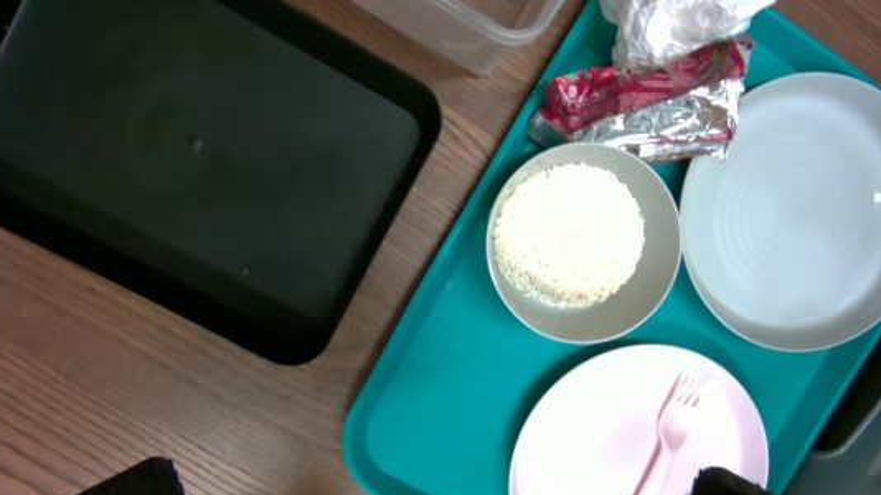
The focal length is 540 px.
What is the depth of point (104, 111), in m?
0.333
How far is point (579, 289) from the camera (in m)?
0.361
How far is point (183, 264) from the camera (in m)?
0.348
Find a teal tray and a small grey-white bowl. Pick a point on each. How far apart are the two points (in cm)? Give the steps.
Teal tray: at (466, 370), depth ≈ 37.0 cm
Small grey-white bowl: at (598, 322), depth ≈ 35.4 cm
Difference across the image ≈ 9.3 cm
Depth difference = 37.0 − 35.4 = 1.6 cm
Total distance = √(difference across the image² + depth difference²) = √(9.3² + 1.6²) = 9.4 cm
